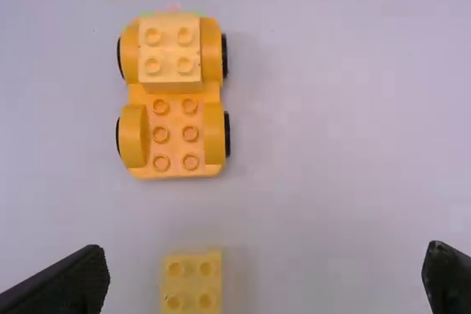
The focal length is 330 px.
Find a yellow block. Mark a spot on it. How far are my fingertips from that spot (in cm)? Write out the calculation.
Where the fingertips would meet: at (264, 262), depth ≈ 9.5 cm
Yellow block: at (191, 275), depth ≈ 17.3 cm
Ahead = object depth - fingertip depth = 17.3 - 9.5 = 7.8 cm
Right of the fingertips ≈ -3.8 cm
Down from the fingertips ≈ 3.6 cm
Straight-line distance = √(ahead² + right² + down²) = √(7.8² + (-3.8)² + 3.6²) = 9.4 cm
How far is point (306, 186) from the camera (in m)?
0.20
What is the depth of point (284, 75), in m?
0.21
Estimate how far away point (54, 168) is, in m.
0.19
